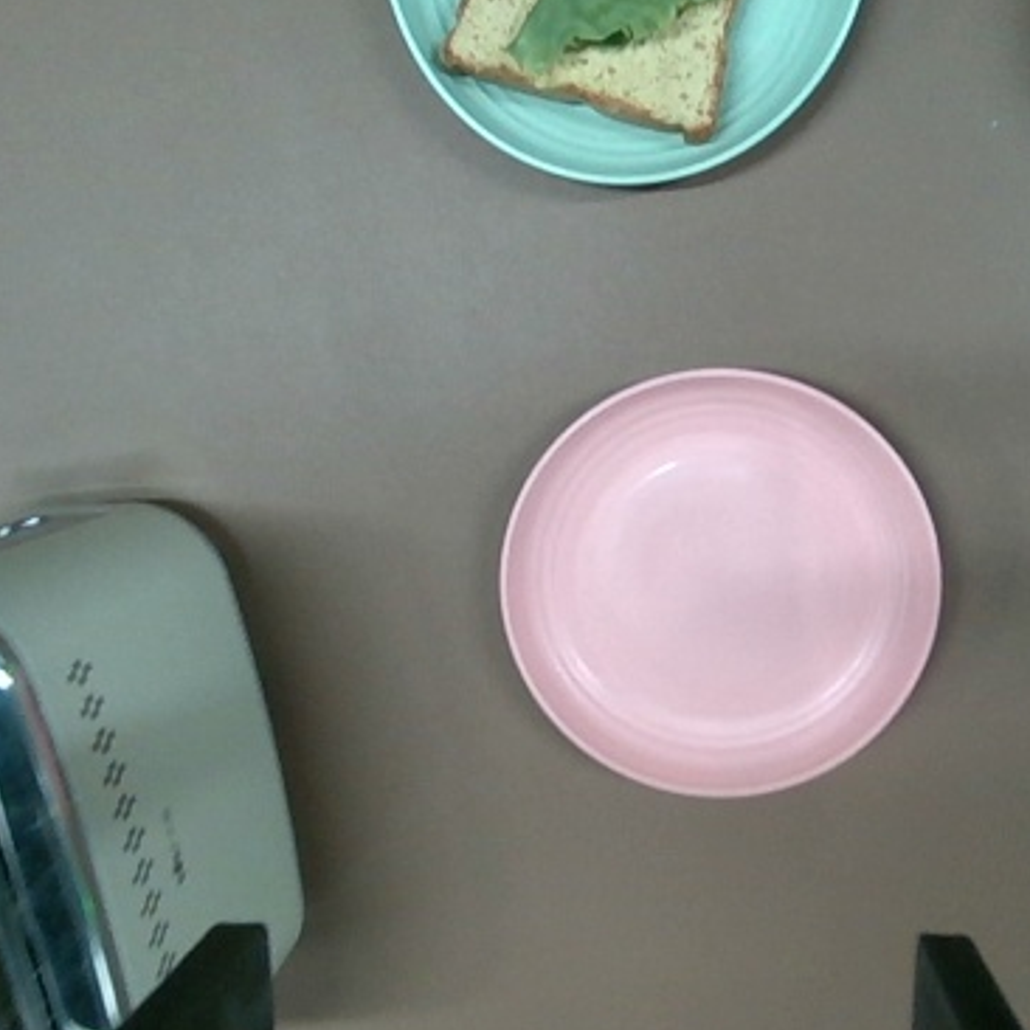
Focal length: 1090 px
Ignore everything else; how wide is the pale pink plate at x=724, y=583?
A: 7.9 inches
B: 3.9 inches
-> A
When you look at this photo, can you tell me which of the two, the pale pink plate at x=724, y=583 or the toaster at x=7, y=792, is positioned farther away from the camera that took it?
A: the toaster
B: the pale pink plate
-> B
